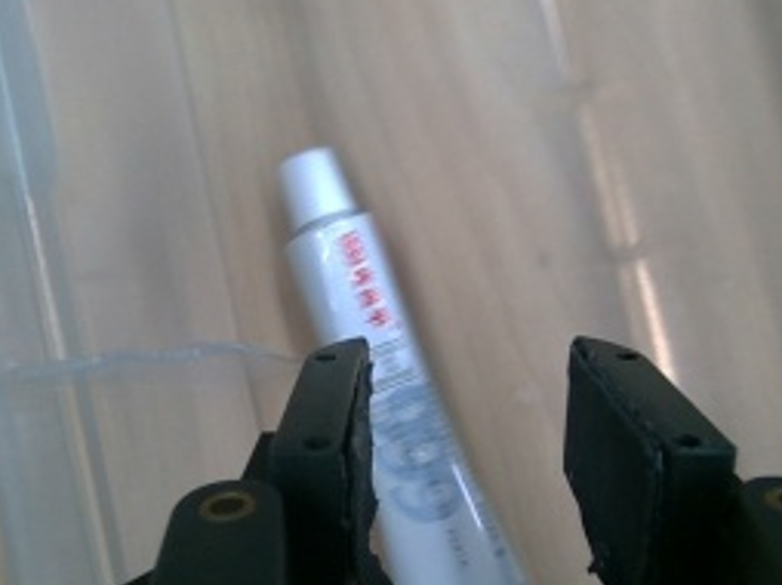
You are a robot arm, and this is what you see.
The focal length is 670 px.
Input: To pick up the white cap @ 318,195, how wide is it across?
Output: Around 1.3 cm
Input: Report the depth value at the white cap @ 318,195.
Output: Around 15.1 cm
